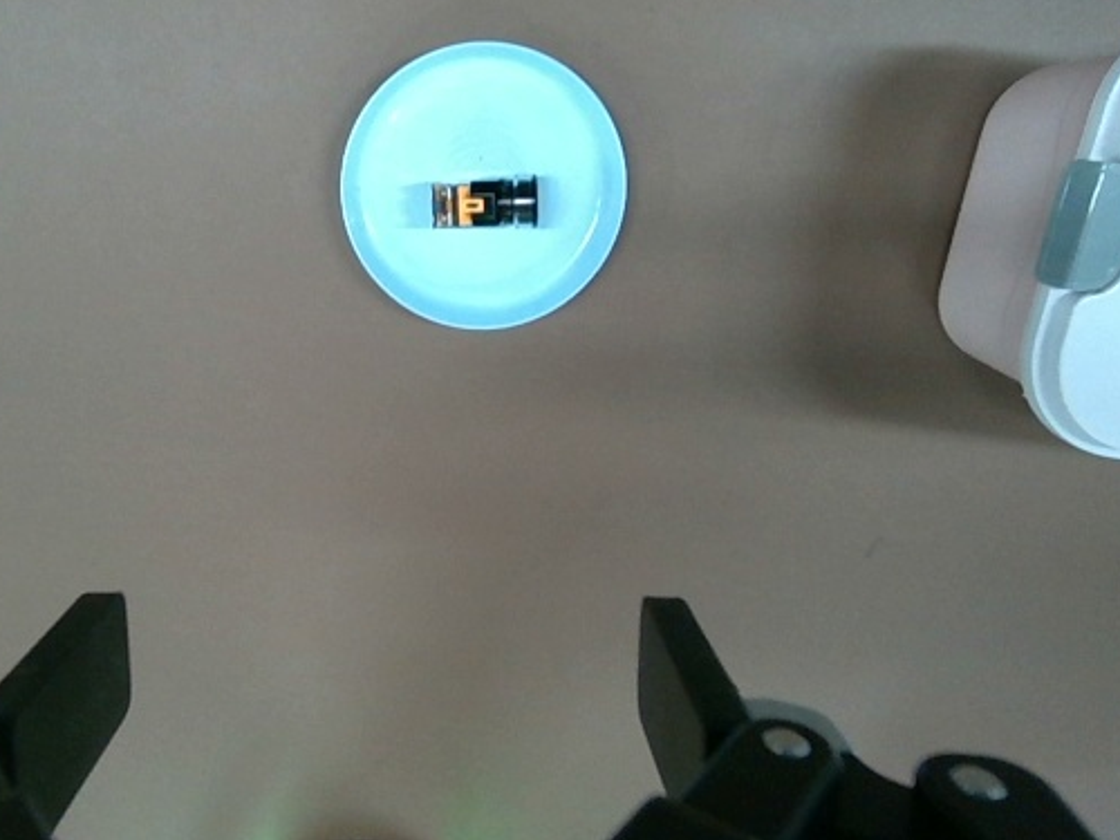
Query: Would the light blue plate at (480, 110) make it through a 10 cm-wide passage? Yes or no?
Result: No.
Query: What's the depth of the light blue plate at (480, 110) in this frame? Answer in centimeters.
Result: Around 56.6 cm.
